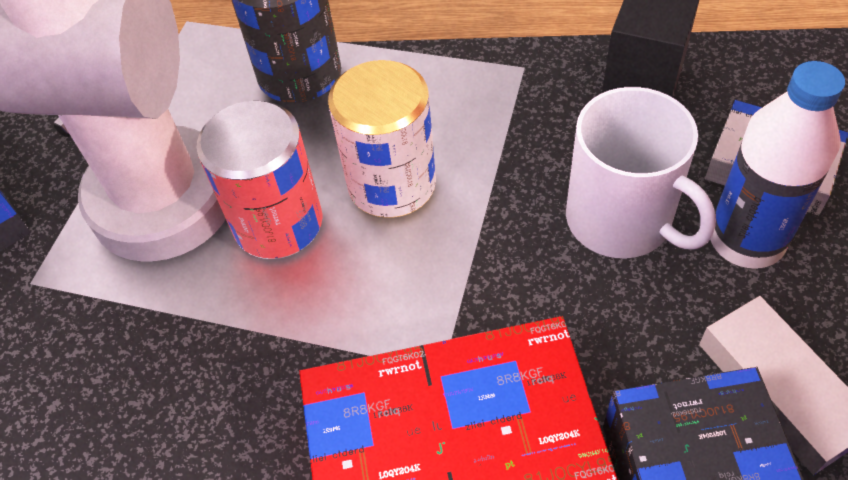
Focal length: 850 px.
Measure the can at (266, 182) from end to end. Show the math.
True size ~ 12.4 cm
Edges: (232, 105), (297, 251)
Size in pixels = sqrt((297 - 232)**2 + (251 - 105)**2) = 160 px
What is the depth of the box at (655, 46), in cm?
67.1
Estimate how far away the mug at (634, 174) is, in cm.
64.5
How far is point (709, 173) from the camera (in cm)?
68.3
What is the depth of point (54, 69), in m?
0.527
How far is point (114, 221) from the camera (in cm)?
66.1
